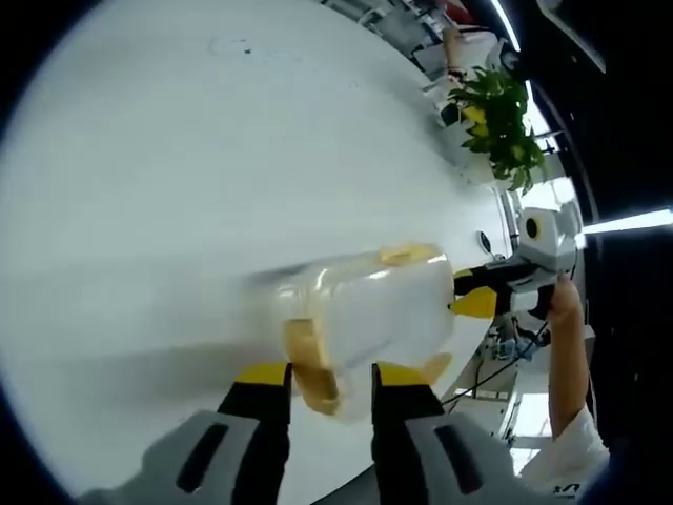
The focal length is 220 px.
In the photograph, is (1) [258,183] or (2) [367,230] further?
(2) [367,230]

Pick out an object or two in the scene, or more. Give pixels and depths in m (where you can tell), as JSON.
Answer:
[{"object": "clear plastic container", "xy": [373, 309]}, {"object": "yellow latch", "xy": [311, 363], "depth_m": 0.105}, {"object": "green potted plant", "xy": [495, 116], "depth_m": 0.344}, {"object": "white table", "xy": [211, 159], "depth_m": 0.152}]

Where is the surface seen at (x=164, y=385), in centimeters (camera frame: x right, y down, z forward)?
(-12.1, 9.0, 10.5)

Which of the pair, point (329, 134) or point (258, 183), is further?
point (329, 134)

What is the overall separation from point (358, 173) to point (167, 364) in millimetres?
276

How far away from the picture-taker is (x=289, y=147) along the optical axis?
0.20 m

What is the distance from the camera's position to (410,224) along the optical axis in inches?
12.34

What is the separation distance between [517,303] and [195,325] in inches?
11.05

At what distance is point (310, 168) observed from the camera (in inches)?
8.44

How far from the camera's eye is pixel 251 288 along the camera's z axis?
0.16 meters

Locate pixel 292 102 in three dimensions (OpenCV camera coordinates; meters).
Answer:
(-0.047, -0.188, 0.212)

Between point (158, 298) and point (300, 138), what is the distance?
0.666 feet

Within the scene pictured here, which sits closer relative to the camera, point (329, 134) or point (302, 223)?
point (302, 223)

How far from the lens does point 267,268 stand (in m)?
0.17

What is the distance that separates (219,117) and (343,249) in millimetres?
184

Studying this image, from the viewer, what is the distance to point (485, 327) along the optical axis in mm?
531

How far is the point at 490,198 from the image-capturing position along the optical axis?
2.965 ft

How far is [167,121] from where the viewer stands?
0.410 feet
